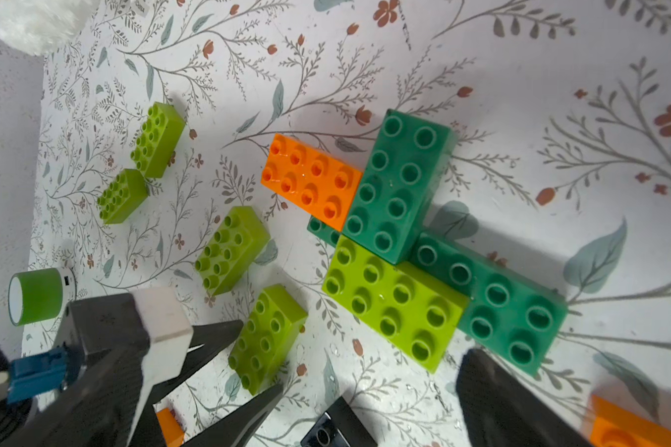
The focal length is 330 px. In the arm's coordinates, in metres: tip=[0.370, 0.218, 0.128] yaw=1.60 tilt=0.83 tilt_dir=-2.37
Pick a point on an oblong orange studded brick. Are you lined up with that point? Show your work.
Oblong orange studded brick: pixel (318, 183)
Where the gripper would land if lowered straight down: (396, 314)
Offset right in the picture ≈ -0.042 m
Offset up in the picture ≈ 0.058 m
Picture right, in the arm's axes = (cos(yaw), sin(yaw)) = (cos(1.60), sin(1.60)) = (-0.029, 1.000)
Picture up, in the arm's axes = (-sin(yaw), cos(yaw)) = (-1.000, -0.029)
Move = offset right × picture right + offset up × picture up = -0.042 × (-0.029, 1.000) + 0.058 × (-1.000, -0.029) = (-0.057, -0.044) m
New position = tip + move = (0.370, 0.218) + (-0.057, -0.044) = (0.313, 0.174) m
Distance to move = √((-0.057)² + (-0.044)²) = 0.072 m
Lined up (within 0.02 m)? 0.072 ≥ 0.02, so no
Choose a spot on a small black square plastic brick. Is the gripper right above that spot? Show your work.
Small black square plastic brick: pixel (338, 443)
Where the gripper would land if lowered straight down: (396, 314)
Offset right in the picture ≈ -0.046 m
Offset up in the picture ≈ -0.079 m
Picture right, in the arm's axes = (cos(yaw), sin(yaw)) = (cos(1.60), sin(1.60)) = (-0.029, 1.000)
Picture up, in the arm's axes = (-sin(yaw), cos(yaw)) = (-1.000, -0.029)
Move = offset right × picture right + offset up × picture up = -0.046 × (-0.029, 1.000) + (-0.079) × (-1.000, -0.029) = (0.080, -0.044) m
New position = tip + move = (0.370, 0.218) + (0.080, -0.044) = (0.450, 0.174) m
Distance to move = √(0.080² + (-0.044)²) = 0.091 m
Lined up (within 0.02 m)? 0.091 ≥ 0.02, so no
